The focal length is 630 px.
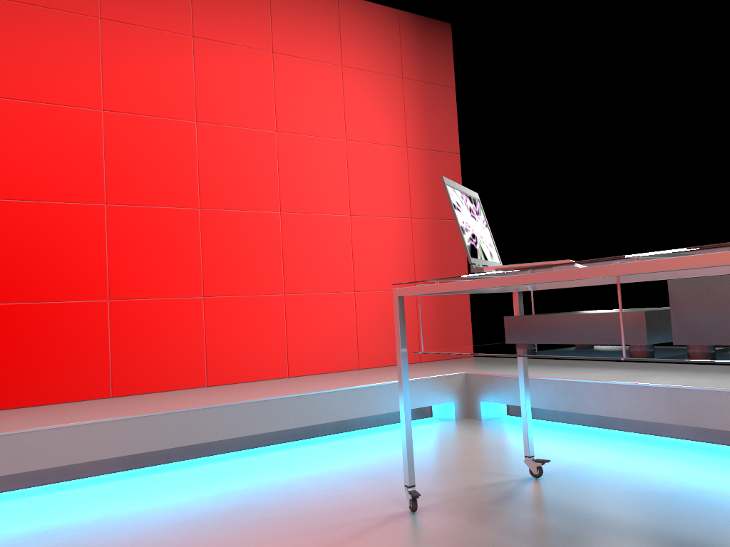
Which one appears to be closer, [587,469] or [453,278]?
[453,278]

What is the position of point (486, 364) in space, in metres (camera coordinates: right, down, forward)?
(0.76, 0.56, 3.93)

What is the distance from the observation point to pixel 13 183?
3068mm

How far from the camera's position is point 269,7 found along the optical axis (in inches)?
155

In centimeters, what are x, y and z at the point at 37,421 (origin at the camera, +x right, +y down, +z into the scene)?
(-131, 59, 252)

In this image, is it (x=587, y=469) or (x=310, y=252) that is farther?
(x=310, y=252)

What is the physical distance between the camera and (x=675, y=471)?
2.17 meters

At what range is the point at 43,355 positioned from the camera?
3.07 m

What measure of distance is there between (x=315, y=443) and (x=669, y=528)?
1.73 m

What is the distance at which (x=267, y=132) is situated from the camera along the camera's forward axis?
384 cm

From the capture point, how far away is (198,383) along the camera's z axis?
3477mm

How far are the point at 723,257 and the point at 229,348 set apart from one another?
9.44ft

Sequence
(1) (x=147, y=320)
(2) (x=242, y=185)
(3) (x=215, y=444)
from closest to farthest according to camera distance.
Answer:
1. (3) (x=215, y=444)
2. (1) (x=147, y=320)
3. (2) (x=242, y=185)

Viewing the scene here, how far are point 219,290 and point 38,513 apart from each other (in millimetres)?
1665

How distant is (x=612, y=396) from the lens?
8.93ft

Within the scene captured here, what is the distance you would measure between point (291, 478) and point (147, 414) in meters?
0.65

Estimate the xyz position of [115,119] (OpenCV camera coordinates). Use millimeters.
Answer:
(-1327, -819, 3356)

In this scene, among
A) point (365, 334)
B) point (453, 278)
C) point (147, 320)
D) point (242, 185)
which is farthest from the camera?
point (365, 334)

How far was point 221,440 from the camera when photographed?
2.91 metres

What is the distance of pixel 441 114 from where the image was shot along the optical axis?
15.2 ft

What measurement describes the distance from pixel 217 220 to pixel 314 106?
1019 mm

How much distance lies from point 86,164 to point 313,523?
230cm

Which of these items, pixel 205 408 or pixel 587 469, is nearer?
pixel 587 469
